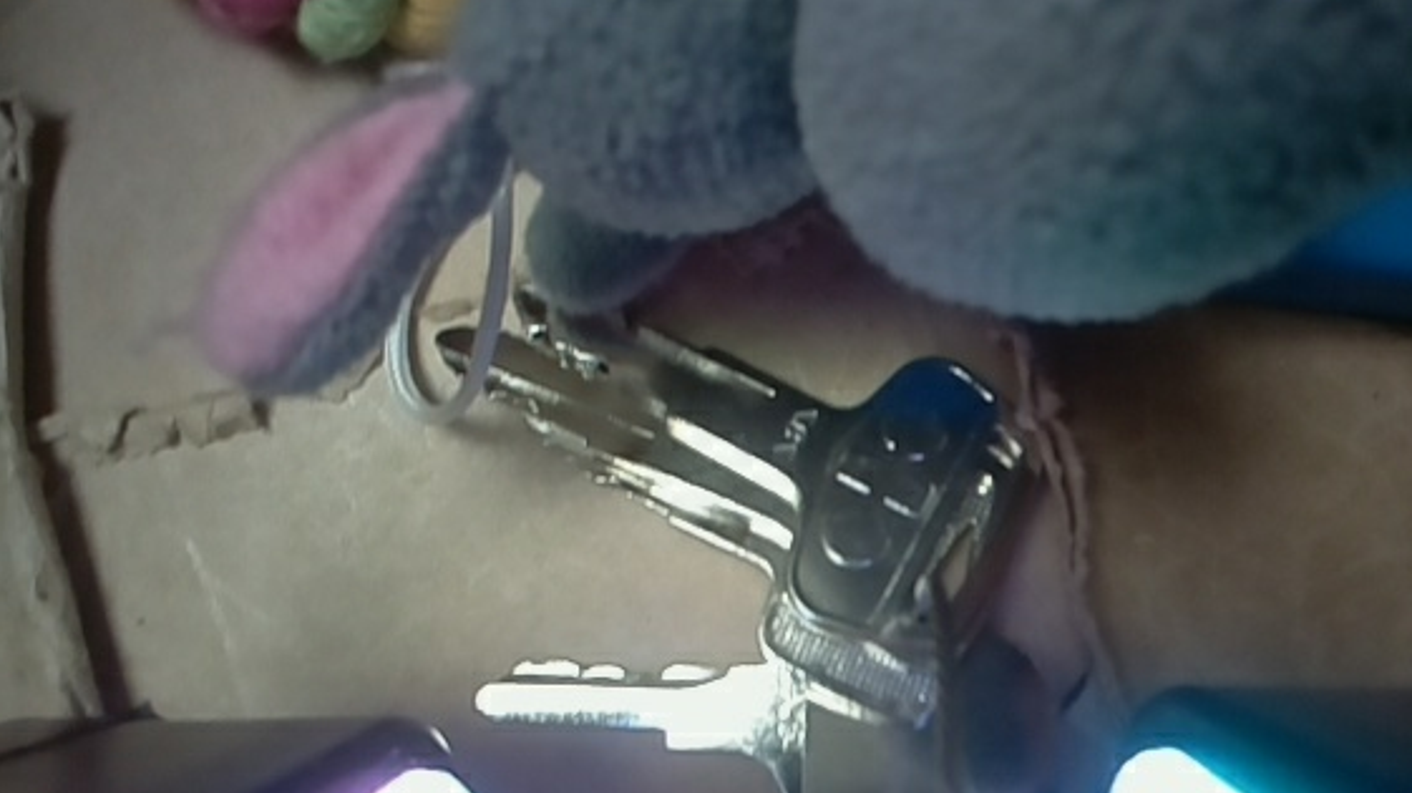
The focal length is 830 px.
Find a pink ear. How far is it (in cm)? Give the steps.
Location: (298, 250)
Edge pixels: (225, 370), (400, 91)
Span in pixels = √((400 − 225)² + (370 − 91)²) = 329 px
Real span ≈ 2.1 cm
Distance = focal length × real span / span in pixels = 830 × 2.1 / 329 = 5.3 cm
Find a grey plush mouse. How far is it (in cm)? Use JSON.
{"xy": [1075, 91], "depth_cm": 3.1}
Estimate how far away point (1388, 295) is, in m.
0.074
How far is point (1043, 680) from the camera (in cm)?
8.1
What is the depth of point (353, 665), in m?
0.086
